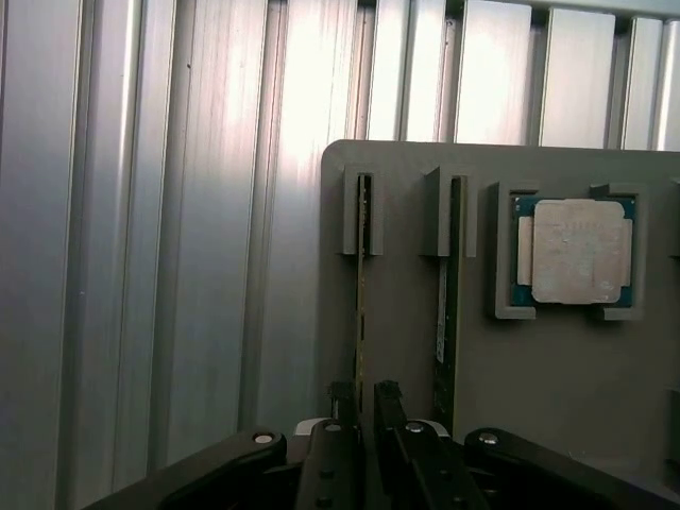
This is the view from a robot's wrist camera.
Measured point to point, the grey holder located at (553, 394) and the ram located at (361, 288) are 10.1cm apart.
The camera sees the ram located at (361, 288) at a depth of 17.0cm.
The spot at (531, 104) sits 19.2cm from the camera.
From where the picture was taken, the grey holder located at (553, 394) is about 18.6cm away.
